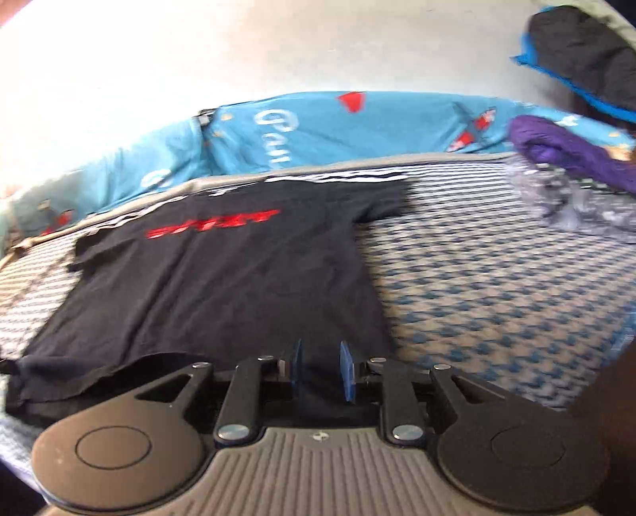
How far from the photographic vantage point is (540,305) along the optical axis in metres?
0.226

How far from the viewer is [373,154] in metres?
0.605

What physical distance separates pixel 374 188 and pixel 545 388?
0.386 meters

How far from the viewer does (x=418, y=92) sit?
577 mm

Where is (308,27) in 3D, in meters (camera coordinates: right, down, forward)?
(-0.028, -0.587, 0.518)

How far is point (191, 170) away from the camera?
1.906 ft

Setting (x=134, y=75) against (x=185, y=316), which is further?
(x=134, y=75)

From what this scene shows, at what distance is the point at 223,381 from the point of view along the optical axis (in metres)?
0.081

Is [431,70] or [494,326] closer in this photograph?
[494,326]

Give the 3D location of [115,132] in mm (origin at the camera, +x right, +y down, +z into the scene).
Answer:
(-542, -380, 580)

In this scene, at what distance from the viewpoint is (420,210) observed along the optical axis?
408 millimetres

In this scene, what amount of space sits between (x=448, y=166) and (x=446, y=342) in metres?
0.473

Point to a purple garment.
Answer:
(564, 153)

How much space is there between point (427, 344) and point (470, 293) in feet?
0.251

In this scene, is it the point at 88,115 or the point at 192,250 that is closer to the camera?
the point at 192,250

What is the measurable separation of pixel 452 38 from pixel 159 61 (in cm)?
75.3

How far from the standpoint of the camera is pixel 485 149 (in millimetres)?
610

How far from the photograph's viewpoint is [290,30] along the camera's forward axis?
1.704 feet
